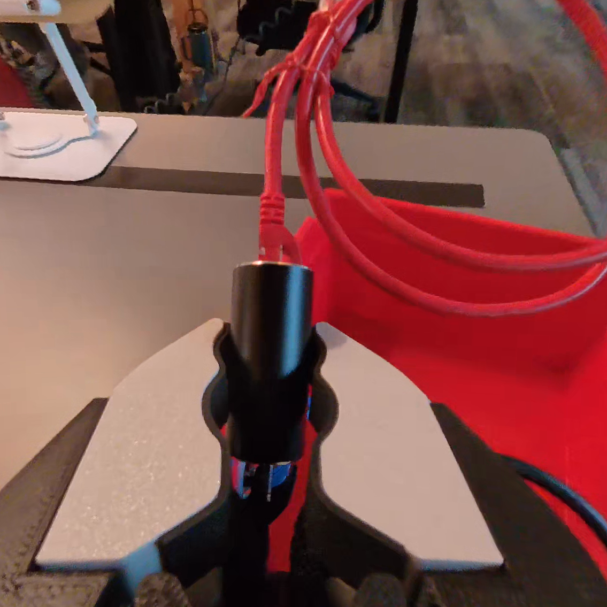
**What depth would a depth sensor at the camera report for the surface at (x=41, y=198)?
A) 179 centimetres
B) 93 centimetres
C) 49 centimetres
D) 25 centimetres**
C

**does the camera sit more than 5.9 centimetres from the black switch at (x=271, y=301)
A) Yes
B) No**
A

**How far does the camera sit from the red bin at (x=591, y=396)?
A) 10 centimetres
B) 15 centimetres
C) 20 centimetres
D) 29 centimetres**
D

